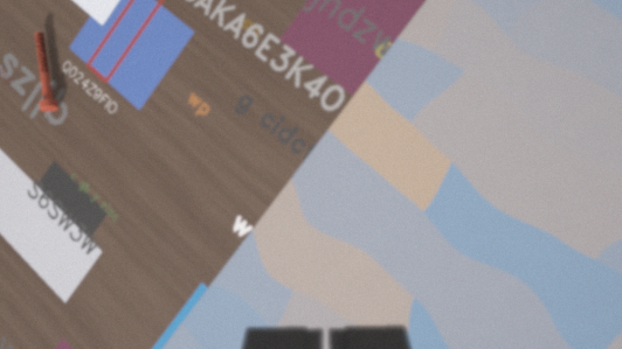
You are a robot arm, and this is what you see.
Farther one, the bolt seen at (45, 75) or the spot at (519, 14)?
bolt seen at (45, 75)
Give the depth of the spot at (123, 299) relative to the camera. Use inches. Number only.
7.9
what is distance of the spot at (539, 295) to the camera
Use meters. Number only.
0.163
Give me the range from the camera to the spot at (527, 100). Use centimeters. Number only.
16.7
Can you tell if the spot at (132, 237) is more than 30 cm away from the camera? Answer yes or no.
no
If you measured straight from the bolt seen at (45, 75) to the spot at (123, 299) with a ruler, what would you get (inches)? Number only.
3.1
